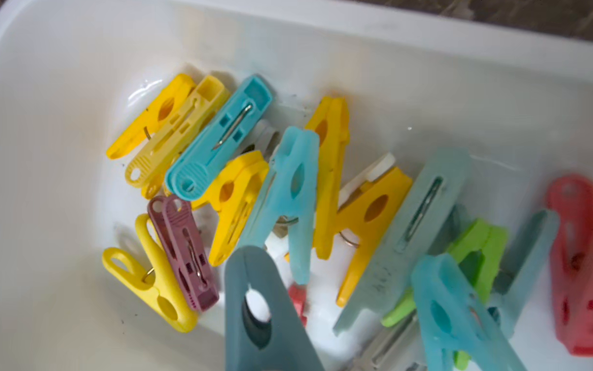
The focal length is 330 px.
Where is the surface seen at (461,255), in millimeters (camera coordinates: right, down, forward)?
(53, 23, 121)

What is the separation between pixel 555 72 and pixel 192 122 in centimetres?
10.9

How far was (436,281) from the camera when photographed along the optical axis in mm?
109

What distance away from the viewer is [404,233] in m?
0.121

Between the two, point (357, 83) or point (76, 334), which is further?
point (76, 334)

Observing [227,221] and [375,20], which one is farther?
[227,221]

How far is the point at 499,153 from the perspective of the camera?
0.133 meters

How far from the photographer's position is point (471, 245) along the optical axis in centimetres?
12.0

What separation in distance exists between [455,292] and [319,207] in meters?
0.048

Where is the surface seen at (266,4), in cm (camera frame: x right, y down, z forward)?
(-0.8, -3.9, 8.0)

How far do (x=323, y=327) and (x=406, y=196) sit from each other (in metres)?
0.067

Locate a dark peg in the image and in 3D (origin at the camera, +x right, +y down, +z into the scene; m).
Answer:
[266,331], at (-0.008, 0.034, 0.080)

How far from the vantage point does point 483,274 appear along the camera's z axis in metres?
0.120

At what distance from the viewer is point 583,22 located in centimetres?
13.2

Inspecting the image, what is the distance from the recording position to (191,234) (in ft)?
0.462

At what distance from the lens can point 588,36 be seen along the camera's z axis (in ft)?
0.432

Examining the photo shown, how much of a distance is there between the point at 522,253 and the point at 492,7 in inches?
3.17

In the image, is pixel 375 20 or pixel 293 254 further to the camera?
pixel 293 254
